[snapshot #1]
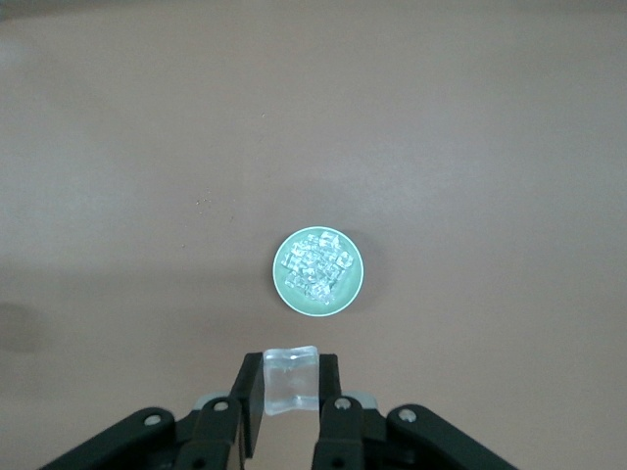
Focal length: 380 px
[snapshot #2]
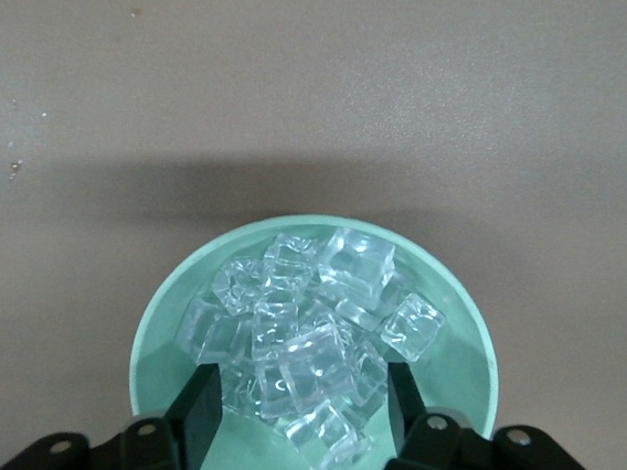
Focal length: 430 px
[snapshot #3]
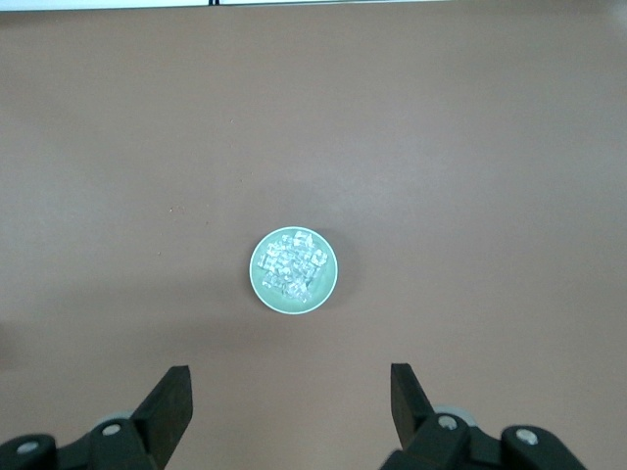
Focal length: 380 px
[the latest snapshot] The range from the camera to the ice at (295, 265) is 60.8 cm.
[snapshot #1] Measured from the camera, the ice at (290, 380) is 14.9 cm away.
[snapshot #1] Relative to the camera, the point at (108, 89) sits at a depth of 61.6 cm.
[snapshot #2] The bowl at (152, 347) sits 16.5 cm from the camera.
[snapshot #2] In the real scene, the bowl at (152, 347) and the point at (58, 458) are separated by 6.3 cm, point to point.
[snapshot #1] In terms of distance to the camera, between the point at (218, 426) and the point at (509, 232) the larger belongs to the point at (509, 232).
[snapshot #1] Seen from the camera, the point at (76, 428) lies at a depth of 64.5 cm.
